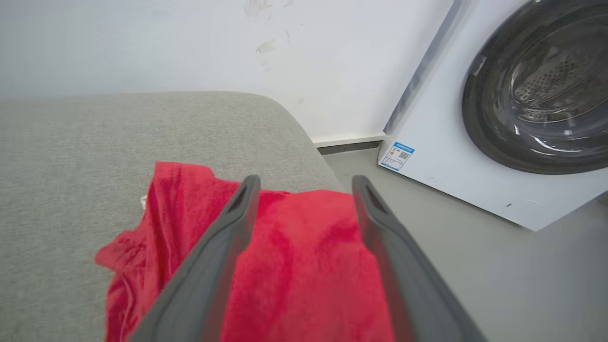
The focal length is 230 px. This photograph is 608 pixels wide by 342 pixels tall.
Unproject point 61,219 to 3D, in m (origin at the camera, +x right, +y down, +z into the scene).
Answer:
(-0.188, 0.040, 0.171)

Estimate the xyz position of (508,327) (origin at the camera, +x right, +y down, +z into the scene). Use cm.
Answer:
(53.7, 42.0, 57.1)

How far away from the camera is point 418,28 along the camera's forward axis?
61.9cm

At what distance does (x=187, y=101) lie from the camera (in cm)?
33.6

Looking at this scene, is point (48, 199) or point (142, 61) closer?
point (48, 199)

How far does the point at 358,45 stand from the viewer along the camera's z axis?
0.59m

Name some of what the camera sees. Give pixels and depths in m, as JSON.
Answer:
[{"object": "floor", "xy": [498, 275], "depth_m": 0.693}, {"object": "white washing machine", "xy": [451, 157], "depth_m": 0.744}]

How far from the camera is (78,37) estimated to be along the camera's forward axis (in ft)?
1.22

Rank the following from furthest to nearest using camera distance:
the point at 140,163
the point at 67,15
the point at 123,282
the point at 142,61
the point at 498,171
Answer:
the point at 498,171
the point at 142,61
the point at 67,15
the point at 140,163
the point at 123,282

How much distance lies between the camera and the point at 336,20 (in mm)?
528

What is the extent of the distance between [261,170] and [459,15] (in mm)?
659

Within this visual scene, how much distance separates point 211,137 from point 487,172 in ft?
2.79

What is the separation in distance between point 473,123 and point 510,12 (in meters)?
0.26

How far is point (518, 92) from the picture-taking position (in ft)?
1.84

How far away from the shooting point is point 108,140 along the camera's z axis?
238mm

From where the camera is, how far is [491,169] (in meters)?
0.73

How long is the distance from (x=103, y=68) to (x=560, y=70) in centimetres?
98.0

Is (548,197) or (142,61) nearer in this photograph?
(142,61)
